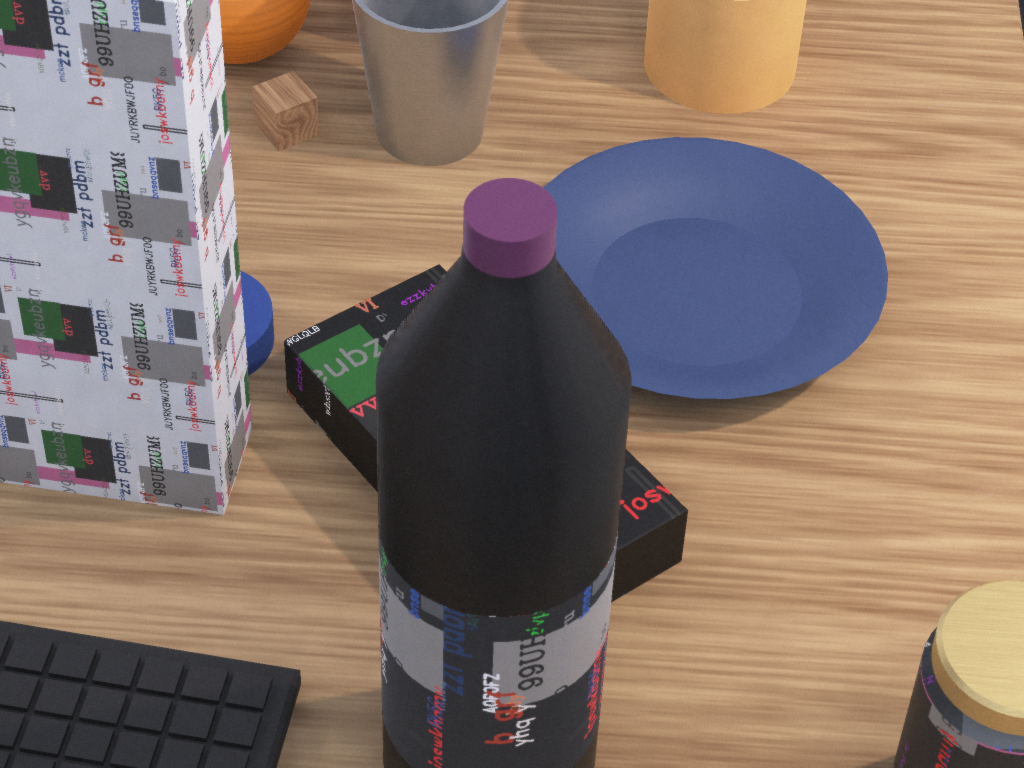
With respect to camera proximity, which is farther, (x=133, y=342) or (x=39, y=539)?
(x=39, y=539)

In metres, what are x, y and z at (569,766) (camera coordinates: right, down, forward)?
(0.023, 0.151, 0.923)

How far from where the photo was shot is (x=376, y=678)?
100.1 cm

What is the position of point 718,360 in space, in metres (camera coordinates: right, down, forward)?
(0.100, -0.011, 1.129)

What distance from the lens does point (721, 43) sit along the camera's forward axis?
1225 millimetres

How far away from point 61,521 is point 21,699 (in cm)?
11.1

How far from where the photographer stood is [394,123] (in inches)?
47.45

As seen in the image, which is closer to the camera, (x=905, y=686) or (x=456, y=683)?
(x=456, y=683)

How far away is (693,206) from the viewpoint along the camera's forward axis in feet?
3.934

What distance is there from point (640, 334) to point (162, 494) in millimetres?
247

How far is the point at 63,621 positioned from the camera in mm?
1017

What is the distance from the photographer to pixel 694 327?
114.4 centimetres

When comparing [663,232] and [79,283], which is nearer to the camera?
[79,283]

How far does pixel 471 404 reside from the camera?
768 mm

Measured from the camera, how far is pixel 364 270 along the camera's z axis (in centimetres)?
117.0

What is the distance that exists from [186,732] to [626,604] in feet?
0.665

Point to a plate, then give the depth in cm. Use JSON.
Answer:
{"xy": [719, 264], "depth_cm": 117.4}

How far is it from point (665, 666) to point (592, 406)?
0.259m
